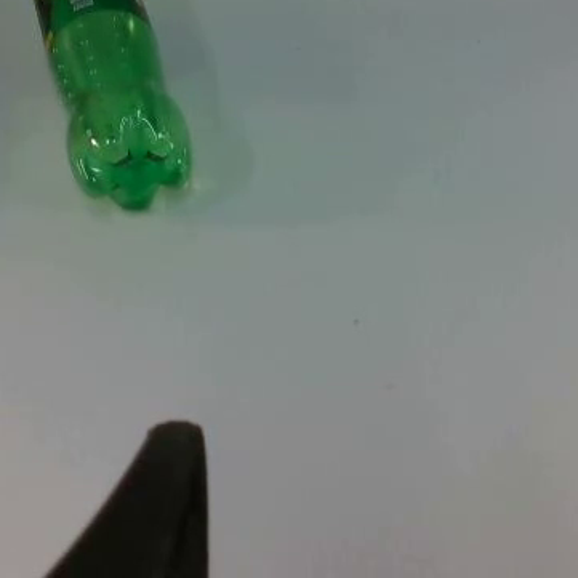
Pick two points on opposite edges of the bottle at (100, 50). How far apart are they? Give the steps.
Actual size: about 5.6 cm
Edge pixels: (52, 63), (154, 37)
Size in pixels = sqrt((154 - 52)^2 + (63 - 37)^2) = 105 px
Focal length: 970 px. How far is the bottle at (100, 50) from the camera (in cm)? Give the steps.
Depth = focal length * actual size / size in pixels = 970 * 5.6 / 105 = 51.7 cm
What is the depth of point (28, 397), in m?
0.436
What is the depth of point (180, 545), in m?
0.086
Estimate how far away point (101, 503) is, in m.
0.405
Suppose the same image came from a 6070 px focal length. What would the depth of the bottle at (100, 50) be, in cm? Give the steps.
Depth = focal length * actual size / size in pixels = 6070 * 5.6 / 105 = 323.7 cm
